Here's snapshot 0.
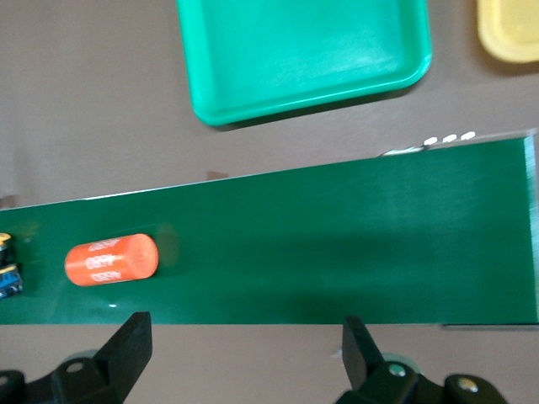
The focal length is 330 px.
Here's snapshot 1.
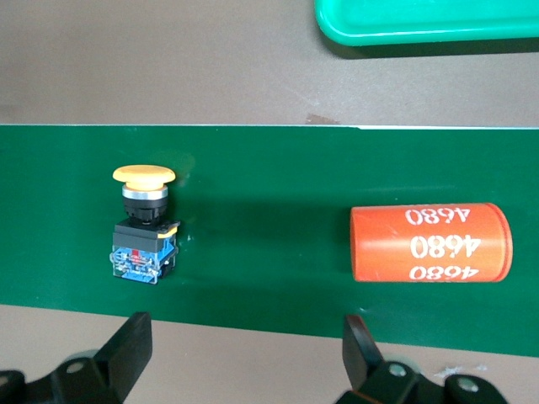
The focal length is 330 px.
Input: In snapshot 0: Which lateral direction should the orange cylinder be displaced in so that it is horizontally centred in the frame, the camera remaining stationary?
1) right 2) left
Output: 1)
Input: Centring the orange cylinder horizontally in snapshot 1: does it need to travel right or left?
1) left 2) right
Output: 1)
